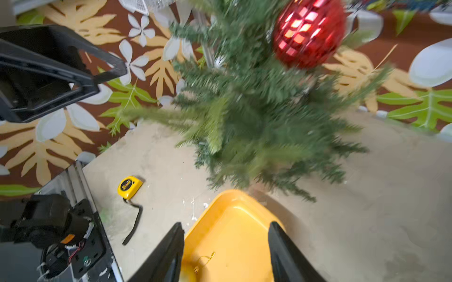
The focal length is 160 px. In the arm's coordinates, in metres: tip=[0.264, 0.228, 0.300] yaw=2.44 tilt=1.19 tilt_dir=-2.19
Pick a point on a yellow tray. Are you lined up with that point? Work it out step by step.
Yellow tray: pixel (229, 230)
Spot straight below the gripper: (254, 271)
Gap right in the image ≈ -0.048 m
Gap up in the image ≈ 0.068 m
Image right, in the arm's axes = (cos(yaw), sin(yaw)) = (cos(2.44), sin(2.44)) = (-0.764, 0.645)
Image up, in the arm's axes = (-sin(yaw), cos(yaw)) = (-0.645, -0.764)
Move = gap right × image right + gap up × image up = -0.048 × (-0.764, 0.645) + 0.068 × (-0.645, -0.764) = (-0.007, -0.083) m
Goal = tip + move = (0.264, 0.228) + (-0.007, -0.083) = (0.257, 0.145) m
Distance to move = √((-0.007)² + (-0.083)²) = 0.083 m
Lined up (within 0.02 m)? 0.083 ≥ 0.02, so no
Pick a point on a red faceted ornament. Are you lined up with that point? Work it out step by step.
Red faceted ornament: pixel (309, 27)
Spot straight below the gripper: (254, 271)
Gap right in the image ≈ 0.072 m
Gap up in the image ≈ 0.108 m
Image right, in the arm's axes = (cos(yaw), sin(yaw)) = (cos(2.44), sin(2.44)) = (-0.764, 0.645)
Image up, in the arm's axes = (-sin(yaw), cos(yaw)) = (-0.645, -0.764)
Move = gap right × image right + gap up × image up = 0.072 × (-0.764, 0.645) + 0.108 × (-0.645, -0.764) = (-0.125, -0.036) m
Goal = tip + move = (0.264, 0.228) + (-0.125, -0.036) = (0.139, 0.192) m
Distance to move = √((-0.125)² + (-0.036)²) = 0.130 m
Lined up (within 0.02 m)? 0.130 ≥ 0.02, so no
